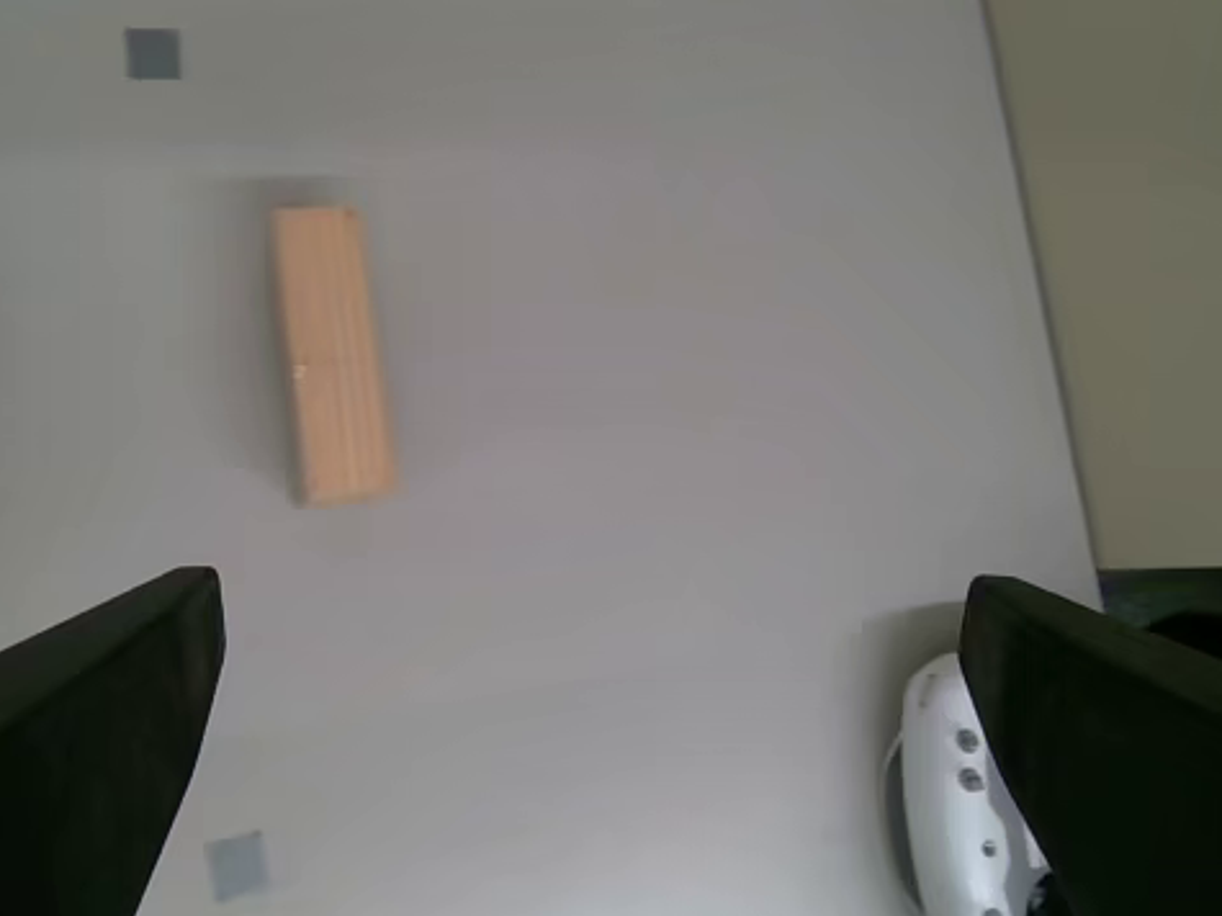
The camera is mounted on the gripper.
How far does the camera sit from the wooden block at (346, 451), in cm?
Approximately 41.5cm
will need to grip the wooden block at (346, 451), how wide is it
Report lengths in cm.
Approximately 3.6cm
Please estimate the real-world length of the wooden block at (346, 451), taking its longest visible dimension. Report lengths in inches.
Approximately 5.0in
